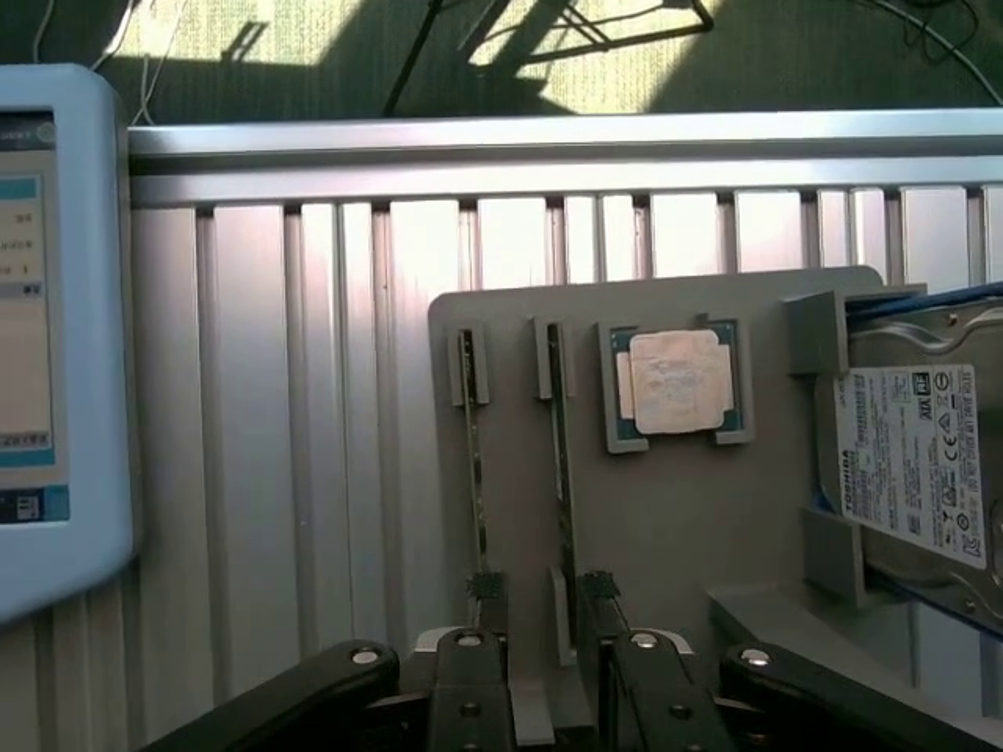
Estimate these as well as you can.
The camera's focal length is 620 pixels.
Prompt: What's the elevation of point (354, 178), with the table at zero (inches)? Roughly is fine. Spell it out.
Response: Zero inches.

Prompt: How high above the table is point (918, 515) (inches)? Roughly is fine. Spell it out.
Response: Three inches.

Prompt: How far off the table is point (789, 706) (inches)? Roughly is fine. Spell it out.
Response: Eight inches.

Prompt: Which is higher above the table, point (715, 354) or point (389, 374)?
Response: Point (715, 354).

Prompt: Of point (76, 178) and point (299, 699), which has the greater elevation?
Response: Point (299, 699).

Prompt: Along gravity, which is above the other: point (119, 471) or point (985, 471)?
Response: Point (985, 471).

